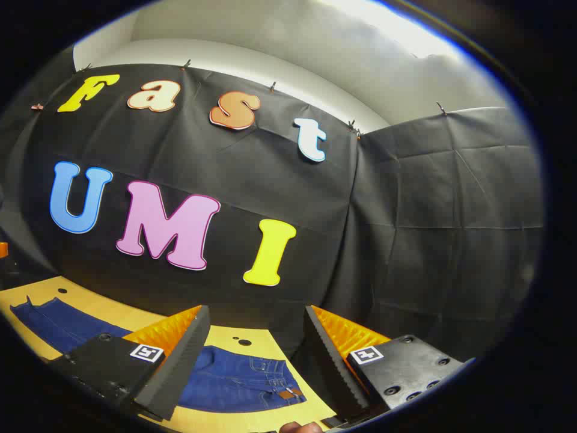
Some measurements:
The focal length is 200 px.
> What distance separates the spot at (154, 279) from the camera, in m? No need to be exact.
That's 0.58m.
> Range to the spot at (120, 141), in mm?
520mm or so.
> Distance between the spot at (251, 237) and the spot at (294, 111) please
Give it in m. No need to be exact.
It's about 0.86m.
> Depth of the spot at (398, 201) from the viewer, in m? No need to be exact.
Estimated at 0.79m.
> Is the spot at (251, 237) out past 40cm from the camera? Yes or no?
Yes
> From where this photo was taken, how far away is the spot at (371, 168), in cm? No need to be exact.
About 99cm from the camera.
